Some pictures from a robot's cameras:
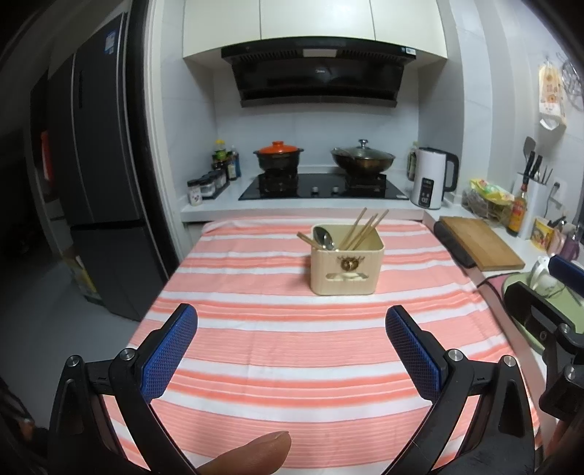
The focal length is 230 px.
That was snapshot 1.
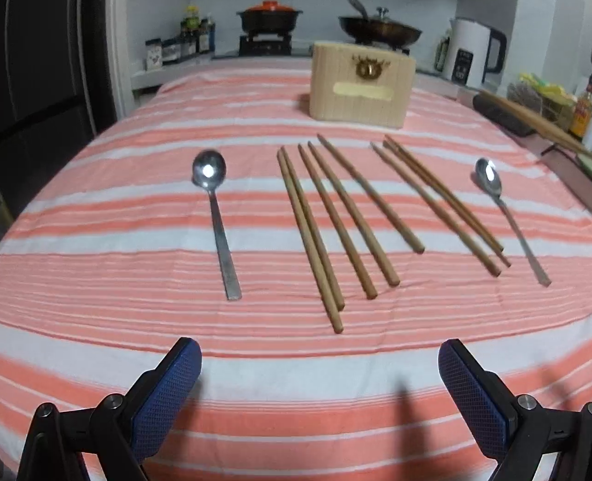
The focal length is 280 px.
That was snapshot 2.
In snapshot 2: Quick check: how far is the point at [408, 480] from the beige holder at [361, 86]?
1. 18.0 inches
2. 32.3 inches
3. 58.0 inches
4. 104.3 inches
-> 1
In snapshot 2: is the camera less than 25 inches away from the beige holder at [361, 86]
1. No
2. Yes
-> 2
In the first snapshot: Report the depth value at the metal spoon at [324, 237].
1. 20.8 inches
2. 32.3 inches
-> 1
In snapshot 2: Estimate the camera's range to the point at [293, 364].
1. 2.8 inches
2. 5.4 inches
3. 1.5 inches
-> 2
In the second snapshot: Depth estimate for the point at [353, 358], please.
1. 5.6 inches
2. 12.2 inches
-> 1
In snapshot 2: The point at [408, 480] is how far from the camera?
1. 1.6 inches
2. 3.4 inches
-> 2
